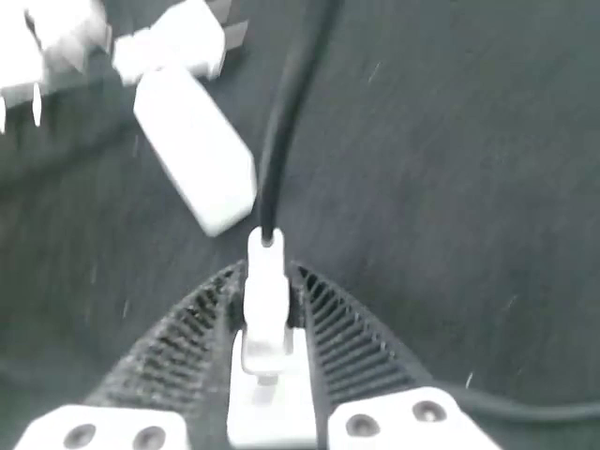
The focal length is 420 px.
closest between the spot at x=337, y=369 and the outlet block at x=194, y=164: The spot at x=337, y=369
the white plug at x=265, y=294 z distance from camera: 0.119m
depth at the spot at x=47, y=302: 0.149m
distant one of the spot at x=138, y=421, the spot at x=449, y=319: The spot at x=449, y=319
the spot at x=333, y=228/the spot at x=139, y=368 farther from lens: The spot at x=333, y=228
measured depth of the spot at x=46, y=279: 0.151m
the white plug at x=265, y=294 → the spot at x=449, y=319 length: 0.081m
